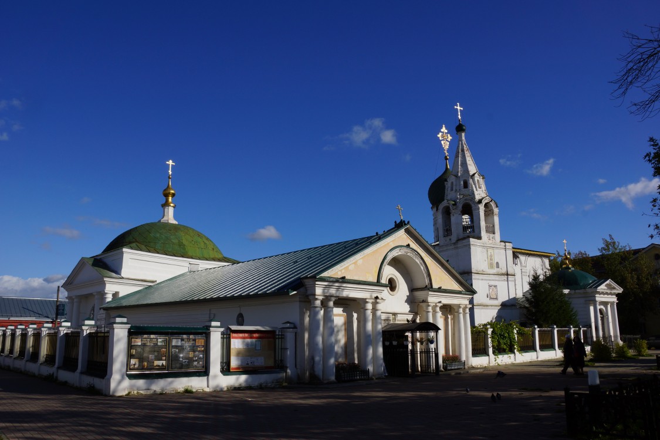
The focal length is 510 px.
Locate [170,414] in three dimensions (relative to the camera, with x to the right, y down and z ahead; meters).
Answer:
(-3.50, 4.26, 11.29)

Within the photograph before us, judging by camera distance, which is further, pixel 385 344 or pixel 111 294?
pixel 111 294

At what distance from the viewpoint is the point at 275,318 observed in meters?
19.1

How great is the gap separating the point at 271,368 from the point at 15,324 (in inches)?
1983

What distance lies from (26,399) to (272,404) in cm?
659

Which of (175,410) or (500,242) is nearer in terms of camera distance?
(175,410)

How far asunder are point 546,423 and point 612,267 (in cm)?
5009

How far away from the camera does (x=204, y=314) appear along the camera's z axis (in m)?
22.1

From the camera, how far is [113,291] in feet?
109

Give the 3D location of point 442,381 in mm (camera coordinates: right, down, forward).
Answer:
(4156, 5942, 19000)

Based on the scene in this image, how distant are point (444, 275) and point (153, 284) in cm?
2039

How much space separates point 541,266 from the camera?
197 feet

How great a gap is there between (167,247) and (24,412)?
25.5m

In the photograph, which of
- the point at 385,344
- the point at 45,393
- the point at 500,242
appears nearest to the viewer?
the point at 45,393

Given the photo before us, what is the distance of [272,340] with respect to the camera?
17734 mm

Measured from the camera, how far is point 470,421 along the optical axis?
10492mm

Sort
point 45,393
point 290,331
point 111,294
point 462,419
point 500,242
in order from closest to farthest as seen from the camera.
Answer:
point 462,419
point 45,393
point 290,331
point 111,294
point 500,242

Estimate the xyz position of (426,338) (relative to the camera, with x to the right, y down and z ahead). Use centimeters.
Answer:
(421, 516, 2238)

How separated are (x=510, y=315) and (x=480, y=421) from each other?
41.0 metres

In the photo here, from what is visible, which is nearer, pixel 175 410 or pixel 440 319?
pixel 175 410

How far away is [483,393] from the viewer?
15.1m

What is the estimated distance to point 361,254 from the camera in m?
19.8

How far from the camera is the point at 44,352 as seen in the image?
69.7 feet
